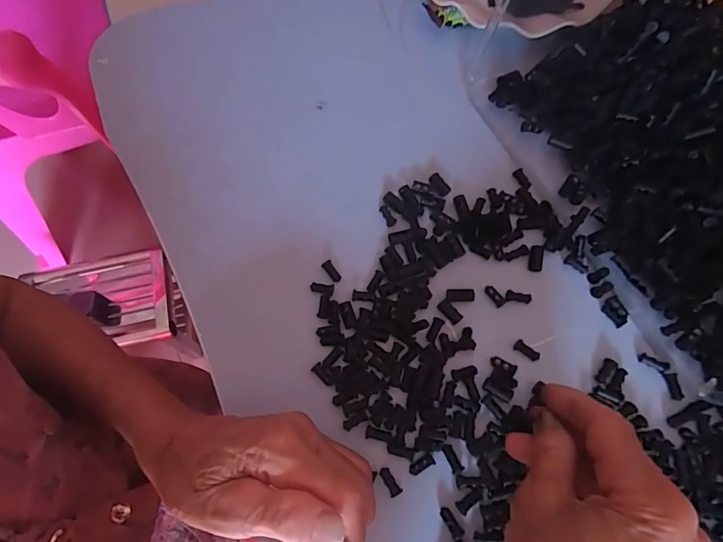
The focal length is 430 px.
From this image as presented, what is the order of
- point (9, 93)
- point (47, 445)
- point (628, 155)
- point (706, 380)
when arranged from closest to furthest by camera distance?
point (47, 445)
point (706, 380)
point (628, 155)
point (9, 93)

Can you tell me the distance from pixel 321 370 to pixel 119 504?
0.610 feet

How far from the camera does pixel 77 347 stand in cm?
29.1

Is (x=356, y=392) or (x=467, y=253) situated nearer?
(x=356, y=392)

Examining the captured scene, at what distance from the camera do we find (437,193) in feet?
1.102

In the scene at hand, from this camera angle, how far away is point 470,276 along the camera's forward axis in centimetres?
31.5

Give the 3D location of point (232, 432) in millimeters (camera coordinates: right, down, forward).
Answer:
(-68, 85, 222)

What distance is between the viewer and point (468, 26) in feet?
1.269

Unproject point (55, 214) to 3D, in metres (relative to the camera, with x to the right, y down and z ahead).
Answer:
(-0.980, -0.181, 1.315)

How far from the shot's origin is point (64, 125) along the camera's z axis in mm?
698

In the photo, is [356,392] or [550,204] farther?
[550,204]

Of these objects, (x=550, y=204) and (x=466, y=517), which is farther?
(x=550, y=204)

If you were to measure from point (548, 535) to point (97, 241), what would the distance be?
151.9cm

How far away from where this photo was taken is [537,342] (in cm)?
30.2

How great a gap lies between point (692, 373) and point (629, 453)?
13.4 centimetres

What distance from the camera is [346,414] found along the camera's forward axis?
277 millimetres

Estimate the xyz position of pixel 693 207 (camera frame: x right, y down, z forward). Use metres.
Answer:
(0.226, -0.043, 0.312)

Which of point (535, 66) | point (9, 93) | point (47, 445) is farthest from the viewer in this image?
point (9, 93)

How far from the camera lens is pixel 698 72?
32.3cm

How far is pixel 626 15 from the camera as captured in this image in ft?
1.126

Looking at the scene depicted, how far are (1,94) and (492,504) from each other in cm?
82.4

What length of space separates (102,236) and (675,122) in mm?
1489

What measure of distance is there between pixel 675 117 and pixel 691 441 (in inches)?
8.74
